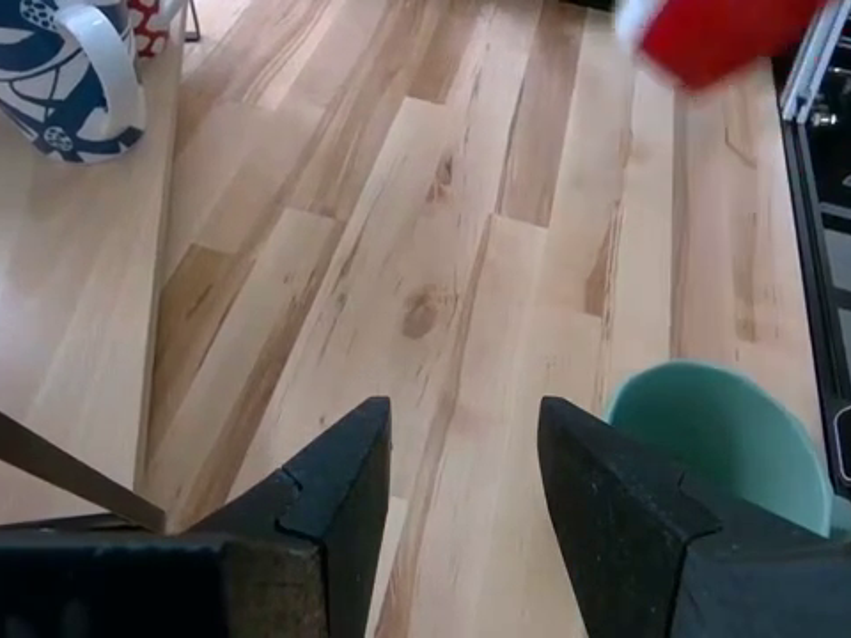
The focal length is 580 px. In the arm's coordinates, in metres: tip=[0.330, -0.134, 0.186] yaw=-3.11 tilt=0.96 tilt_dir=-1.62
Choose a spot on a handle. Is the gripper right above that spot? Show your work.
Handle: pixel (103, 36)
Going straight down, the gripper lands at: (395, 599)
Error right in the picture ≈ -0.148 m
Error up in the picture ≈ 0.203 m
Picture right, in the arm's axes = (cos(yaw), sin(yaw)) = (cos(-3.11), sin(-3.11)) = (-1.000, -0.032)
Picture up, in the arm's axes = (-sin(yaw), cos(yaw)) = (0.032, -1.000)
Move = error right × picture right + error up × picture up = -0.148 × (-1.000, -0.032) + 0.203 × (0.032, -1.000) = (0.154, -0.198) m
New position = tip + move = (0.330, -0.134) + (0.154, -0.198) = (0.484, -0.332) m
Length of the move = √(0.154² + (-0.198)²) = 0.251 m
Lined up (within 0.02 m)? 0.251 ≥ 0.02, so no
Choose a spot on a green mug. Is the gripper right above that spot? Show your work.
Green mug: pixel (690, 408)
Going straight down, the gripper lands at: (395, 599)
Error right in the picture ≈ 0.125 m
Error up in the picture ≈ 0.069 m
Picture right, in the arm's axes = (cos(yaw), sin(yaw)) = (cos(-3.11), sin(-3.11)) = (-1.000, -0.032)
Picture up, in the arm's axes = (-sin(yaw), cos(yaw)) = (0.032, -1.000)
Move = error right × picture right + error up × picture up = 0.125 × (-1.000, -0.032) + 0.069 × (0.032, -1.000) = (-0.123, -0.073) m
New position = tip + move = (0.330, -0.134) + (-0.123, -0.073) = (0.207, -0.207) m
Length of the move = √((-0.123)² + (-0.073)²) = 0.143 m
Lined up (within 0.02 m)? 0.143 ≥ 0.02, so no
